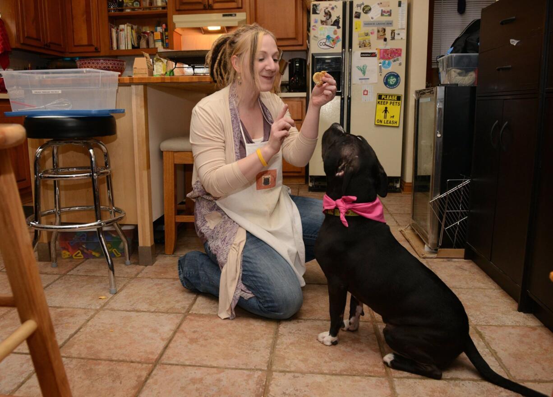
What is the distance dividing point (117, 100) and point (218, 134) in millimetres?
759

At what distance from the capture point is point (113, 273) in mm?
1982

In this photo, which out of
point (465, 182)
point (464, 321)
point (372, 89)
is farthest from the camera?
point (372, 89)

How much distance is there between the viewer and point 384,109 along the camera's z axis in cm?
428

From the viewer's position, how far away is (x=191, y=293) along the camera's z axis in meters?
1.98

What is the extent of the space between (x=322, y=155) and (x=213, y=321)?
0.74m

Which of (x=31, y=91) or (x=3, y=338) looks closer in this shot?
(x=3, y=338)

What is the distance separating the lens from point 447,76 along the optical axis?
8.25ft

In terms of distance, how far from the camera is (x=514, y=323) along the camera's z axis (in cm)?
171

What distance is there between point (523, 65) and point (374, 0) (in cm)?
266

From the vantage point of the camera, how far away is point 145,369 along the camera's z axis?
140 cm

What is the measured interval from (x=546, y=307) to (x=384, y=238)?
0.71 m

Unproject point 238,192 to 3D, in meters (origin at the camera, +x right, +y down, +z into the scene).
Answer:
(-0.15, -0.02, 1.84)

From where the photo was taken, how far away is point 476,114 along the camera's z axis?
7.50ft

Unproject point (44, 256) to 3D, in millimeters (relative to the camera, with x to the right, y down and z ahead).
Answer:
(-1202, 303, 2406)

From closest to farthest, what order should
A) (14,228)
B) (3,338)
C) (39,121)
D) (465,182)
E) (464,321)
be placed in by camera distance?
(14,228) → (464,321) → (3,338) → (39,121) → (465,182)

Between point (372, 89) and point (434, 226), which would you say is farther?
point (372, 89)

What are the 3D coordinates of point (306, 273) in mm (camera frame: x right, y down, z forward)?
(147, 362, 2234)

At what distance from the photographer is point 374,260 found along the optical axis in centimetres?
137

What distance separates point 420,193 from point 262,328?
5.00 feet

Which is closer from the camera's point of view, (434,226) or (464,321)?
(464,321)

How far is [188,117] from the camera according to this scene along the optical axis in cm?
309

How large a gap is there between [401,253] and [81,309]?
1.26 meters
